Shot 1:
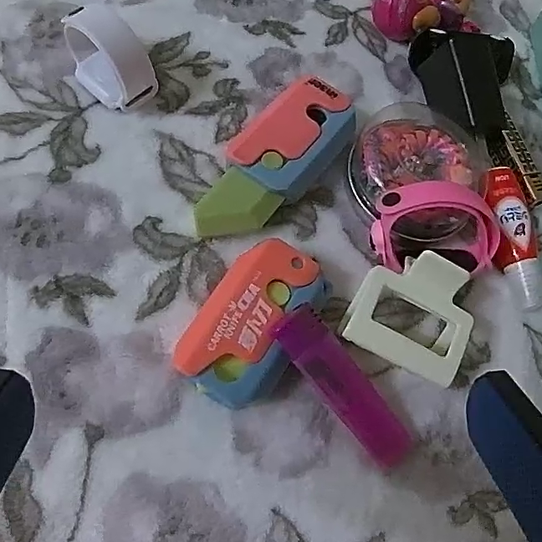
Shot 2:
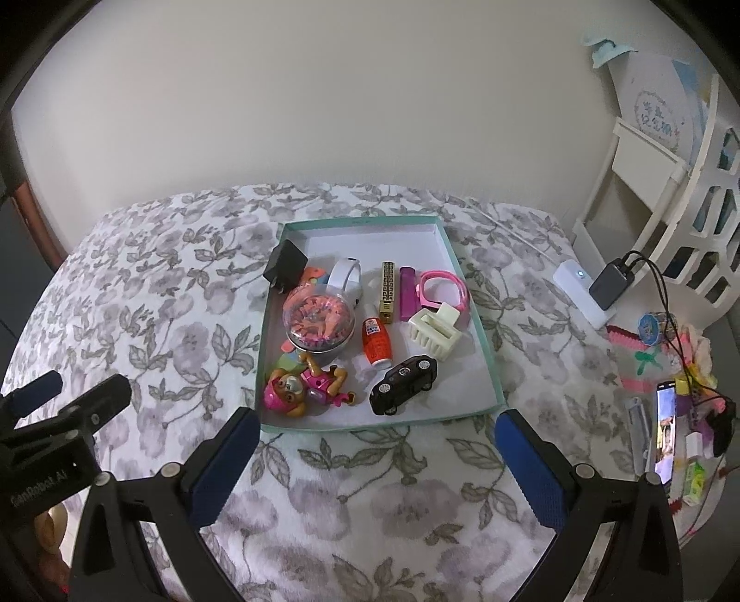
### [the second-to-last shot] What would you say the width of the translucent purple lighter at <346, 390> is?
2.0 cm.

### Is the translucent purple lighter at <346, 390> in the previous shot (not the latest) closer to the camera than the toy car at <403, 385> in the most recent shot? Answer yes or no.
Yes.

